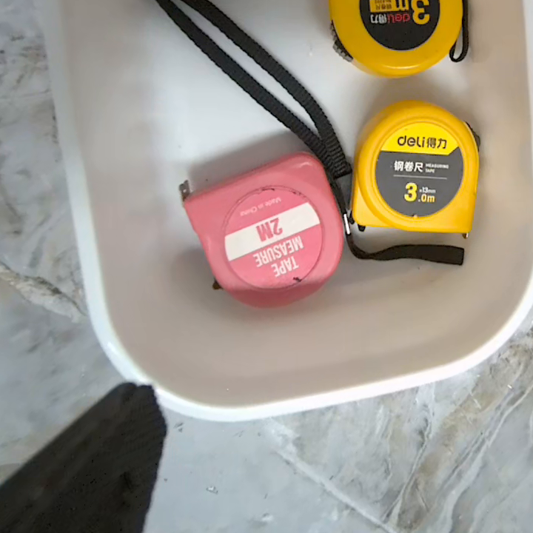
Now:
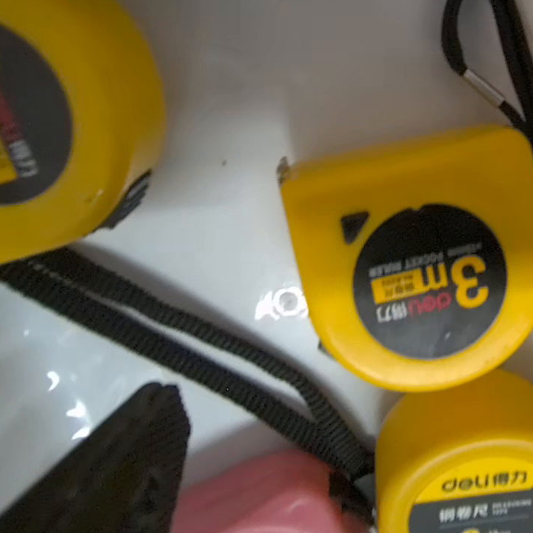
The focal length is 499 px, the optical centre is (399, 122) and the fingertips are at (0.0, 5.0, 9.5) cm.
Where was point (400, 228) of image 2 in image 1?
out of view
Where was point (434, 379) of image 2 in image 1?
[397, 65]
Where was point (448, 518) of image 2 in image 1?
[399, 168]
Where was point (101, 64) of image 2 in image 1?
out of view
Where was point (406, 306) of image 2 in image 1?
[386, 17]
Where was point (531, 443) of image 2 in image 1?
[449, 121]
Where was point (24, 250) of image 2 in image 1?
out of view
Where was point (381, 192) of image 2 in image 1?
out of view
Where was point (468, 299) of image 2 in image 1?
[418, 19]
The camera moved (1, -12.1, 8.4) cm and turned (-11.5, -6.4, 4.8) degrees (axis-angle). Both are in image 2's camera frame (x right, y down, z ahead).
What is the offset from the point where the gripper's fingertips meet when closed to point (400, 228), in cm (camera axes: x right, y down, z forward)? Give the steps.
Same point in image 1: out of view, so can't triangulate
Depth ≈ 10.8 cm
Right of the camera ≈ 0.0 cm
Down from the camera ≈ 2.1 cm
From the fingertips = (right, down, depth) - fingertips = (0.0, 2.1, 10.8) - (0.0, 5.0, 9.5) = (0.0, -2.9, 1.3) cm
Between the fingers? no
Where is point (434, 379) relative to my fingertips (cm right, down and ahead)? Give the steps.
Same point in image 1: (397, 65)
Lens distortion: small
With the camera's turn undone = (397, 65) rotated by (11.5, 6.4, -4.8) degrees = (445, -43)
Shift in y = -43 - 379 = -422 px
Pixels from centre = -43 - 122 = -165 px
Depth = (focal length * move down - pixels from centre * move ahead) / shift = (499 * (-12.1) - (-165) * 8.4) / (-422) = (-6037.9 - (-1386)) / (-422) = -4651.9 / (-422) = 11.0 cm
Right of the camera ≈ 0.8 cm
Down from the camera ≈ 5.3 cm
From the fingertips = (right, down, depth) - fingertips = (0.8, 5.3, 11.0) - (0.0, 5.0, 9.5) = (0.8, 0.3, 1.5) cm
Between the fingers? maybe
